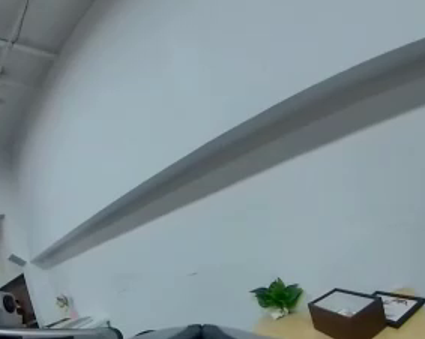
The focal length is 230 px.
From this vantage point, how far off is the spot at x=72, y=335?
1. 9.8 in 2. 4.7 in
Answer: 2.
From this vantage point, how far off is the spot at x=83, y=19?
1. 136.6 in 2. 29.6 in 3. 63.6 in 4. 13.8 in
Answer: 3.
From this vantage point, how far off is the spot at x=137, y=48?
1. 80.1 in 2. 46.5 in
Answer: 2.
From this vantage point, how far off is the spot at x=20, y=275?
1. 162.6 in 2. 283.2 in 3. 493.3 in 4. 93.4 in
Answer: 4.
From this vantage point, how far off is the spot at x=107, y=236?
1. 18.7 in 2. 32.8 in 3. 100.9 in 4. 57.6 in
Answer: 4.
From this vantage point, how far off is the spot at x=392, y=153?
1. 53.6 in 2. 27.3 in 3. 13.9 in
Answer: 2.
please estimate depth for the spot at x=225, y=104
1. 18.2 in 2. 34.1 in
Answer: 2.
